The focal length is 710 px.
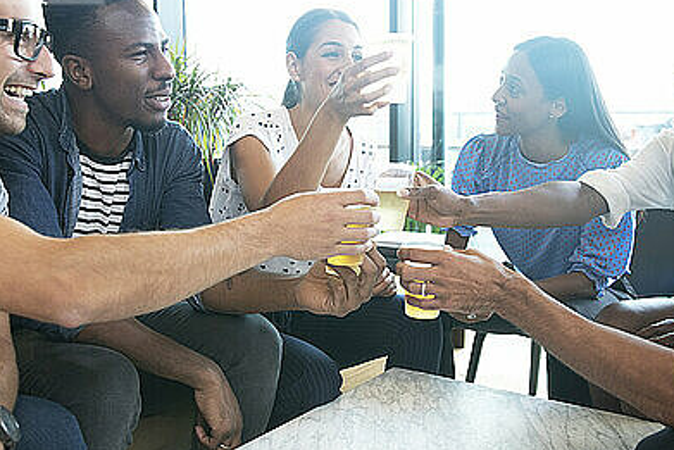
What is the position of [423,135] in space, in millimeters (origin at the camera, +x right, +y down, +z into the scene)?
(512, -531, 4205)

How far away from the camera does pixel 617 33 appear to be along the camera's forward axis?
11.5 feet

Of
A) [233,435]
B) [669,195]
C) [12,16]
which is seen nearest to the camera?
[12,16]

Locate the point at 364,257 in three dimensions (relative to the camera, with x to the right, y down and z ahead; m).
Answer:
(0.06, 0.07, 1.56)

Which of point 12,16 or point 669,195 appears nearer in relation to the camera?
point 12,16

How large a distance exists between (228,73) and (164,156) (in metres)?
3.30

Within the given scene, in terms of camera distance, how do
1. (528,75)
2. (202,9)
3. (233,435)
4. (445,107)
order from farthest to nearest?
1. (202,9)
2. (445,107)
3. (528,75)
4. (233,435)

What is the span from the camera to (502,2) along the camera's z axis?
3.84 meters

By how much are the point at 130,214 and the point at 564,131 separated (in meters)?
1.41

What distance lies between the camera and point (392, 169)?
3.52m

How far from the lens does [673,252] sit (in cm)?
240

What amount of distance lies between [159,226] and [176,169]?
6.3 inches

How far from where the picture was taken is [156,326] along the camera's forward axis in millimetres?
1774

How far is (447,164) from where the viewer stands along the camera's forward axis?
4139mm

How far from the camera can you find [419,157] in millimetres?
4226

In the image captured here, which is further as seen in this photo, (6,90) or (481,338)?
(481,338)

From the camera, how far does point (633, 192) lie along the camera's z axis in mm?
1895

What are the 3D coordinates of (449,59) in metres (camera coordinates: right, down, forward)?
(0.64, -0.94, 4.05)

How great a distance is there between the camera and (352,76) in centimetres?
149

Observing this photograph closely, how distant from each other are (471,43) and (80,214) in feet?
9.10

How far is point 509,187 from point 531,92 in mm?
319

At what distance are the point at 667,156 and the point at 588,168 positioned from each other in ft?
1.37
